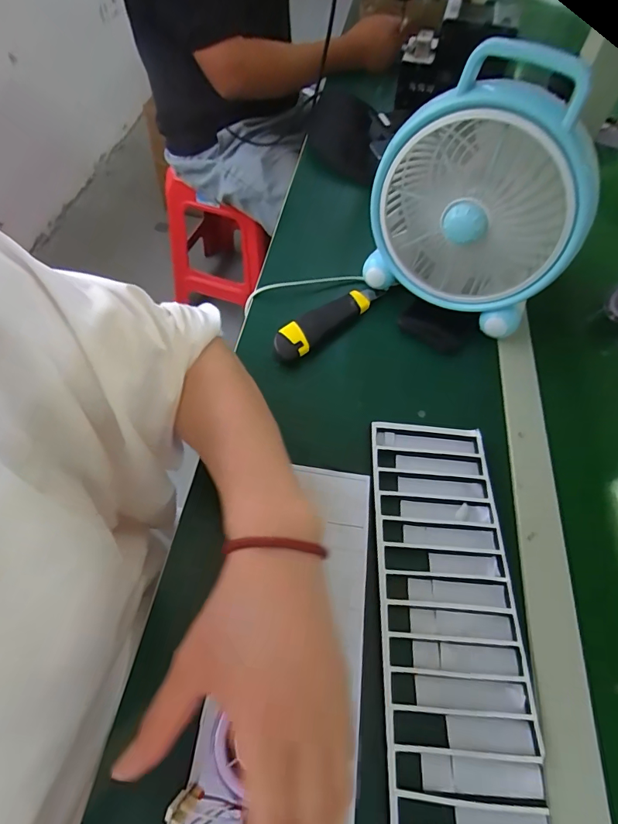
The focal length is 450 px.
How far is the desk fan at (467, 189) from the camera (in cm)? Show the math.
Edges: (551, 47), (441, 307)
True size ≈ 29.6 cm
Size in pixels = √((551 - 441)² + (307 - 47)²) = 282 px
Depth = focal length × true size / size in pixels = 450 × 29.6 / 282 = 47.2 cm
